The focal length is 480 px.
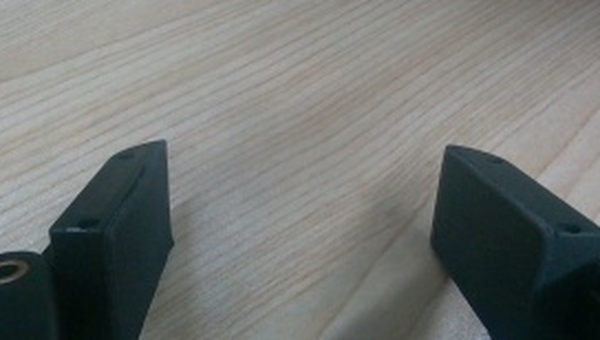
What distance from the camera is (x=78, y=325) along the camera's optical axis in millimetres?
66

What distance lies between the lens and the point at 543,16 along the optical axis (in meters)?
0.150

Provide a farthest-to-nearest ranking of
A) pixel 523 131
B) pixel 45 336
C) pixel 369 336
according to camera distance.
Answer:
pixel 523 131
pixel 369 336
pixel 45 336

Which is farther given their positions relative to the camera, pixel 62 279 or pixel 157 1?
pixel 157 1

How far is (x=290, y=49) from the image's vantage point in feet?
0.443

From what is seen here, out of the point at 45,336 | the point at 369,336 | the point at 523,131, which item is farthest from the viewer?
the point at 523,131

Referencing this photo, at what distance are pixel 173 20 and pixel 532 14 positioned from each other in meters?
0.108

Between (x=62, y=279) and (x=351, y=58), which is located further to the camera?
(x=351, y=58)

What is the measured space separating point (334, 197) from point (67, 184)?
0.209 feet

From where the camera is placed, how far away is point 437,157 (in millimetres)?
124

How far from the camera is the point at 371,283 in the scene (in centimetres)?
10.7

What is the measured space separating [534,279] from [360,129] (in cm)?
6.3

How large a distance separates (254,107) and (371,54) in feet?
0.124

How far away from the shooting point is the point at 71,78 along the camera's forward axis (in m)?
0.124

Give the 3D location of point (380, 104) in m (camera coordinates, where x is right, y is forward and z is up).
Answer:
(0.021, 0.129, 0.017)

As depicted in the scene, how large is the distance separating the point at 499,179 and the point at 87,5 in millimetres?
121

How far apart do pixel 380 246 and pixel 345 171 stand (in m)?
0.020

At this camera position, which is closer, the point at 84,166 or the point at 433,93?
the point at 84,166

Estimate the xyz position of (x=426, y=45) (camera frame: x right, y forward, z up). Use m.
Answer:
(0.036, 0.141, 0.036)

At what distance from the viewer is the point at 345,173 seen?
0.390ft

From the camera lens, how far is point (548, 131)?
131mm

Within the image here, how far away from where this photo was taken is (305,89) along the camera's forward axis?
0.424ft

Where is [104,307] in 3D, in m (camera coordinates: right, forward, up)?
(-0.027, 0.065, -0.019)
